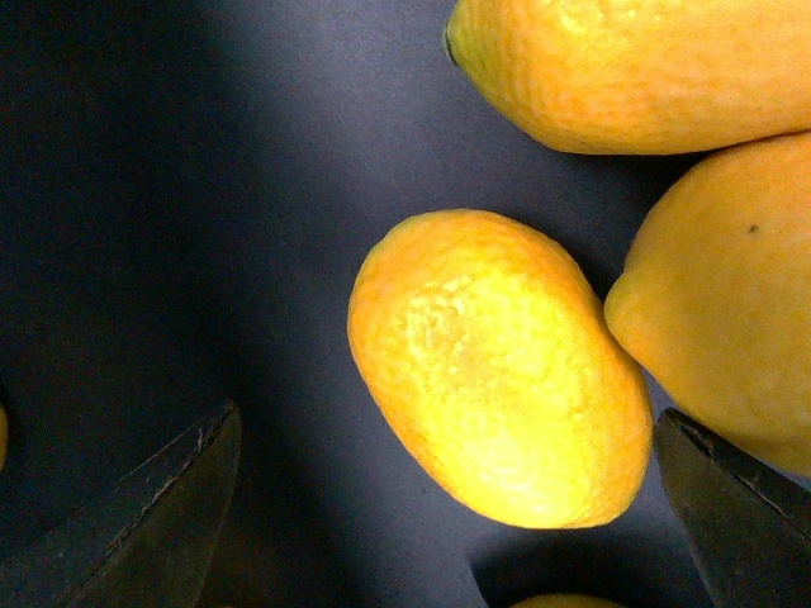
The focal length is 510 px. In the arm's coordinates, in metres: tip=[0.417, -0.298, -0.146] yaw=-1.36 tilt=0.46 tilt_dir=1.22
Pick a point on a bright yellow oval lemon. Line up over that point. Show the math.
Bright yellow oval lemon: at (501, 367)
Where the gripper would land: (446, 421)
Offset right in the picture ≈ 0.010 m
Offset up in the picture ≈ 0.012 m
Picture right, in the arm's axes = (cos(yaw), sin(yaw)) = (cos(-1.36), sin(-1.36)) = (0.209, -0.978)
Picture up, in the arm's axes = (-sin(yaw), cos(yaw)) = (0.978, 0.209)
Move = offset right × picture right + offset up × picture up = 0.010 × (0.209, -0.978) + 0.012 × (0.978, 0.209) = (0.014, -0.007) m
New position = tip + move = (0.417, -0.298) + (0.014, -0.007) = (0.431, -0.305) m
Distance to move = √(0.014² + (-0.007)²) = 0.016 m
Lined up to begin with (within 0.02 m)? 0.016 < 0.02, so yes
